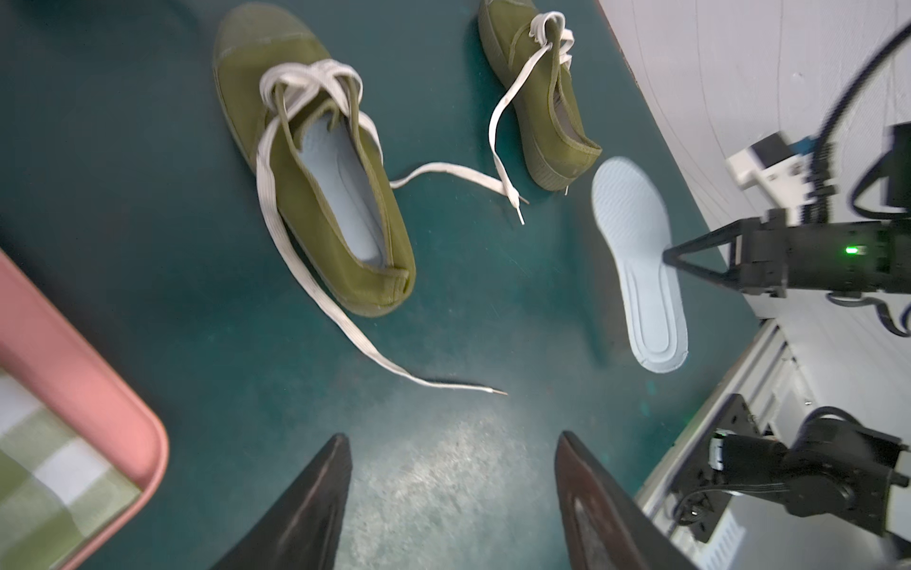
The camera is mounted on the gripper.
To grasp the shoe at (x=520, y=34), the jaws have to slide right.
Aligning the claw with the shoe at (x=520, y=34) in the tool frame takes 0.079 meters right and 0.156 meters up.
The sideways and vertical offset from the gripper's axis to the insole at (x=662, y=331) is 0.268 meters right and 0.152 meters down.
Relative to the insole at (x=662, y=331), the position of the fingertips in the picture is lower.
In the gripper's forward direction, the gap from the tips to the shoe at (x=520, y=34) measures 0.383 meters.
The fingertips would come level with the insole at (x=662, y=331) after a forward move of 0.269 meters.
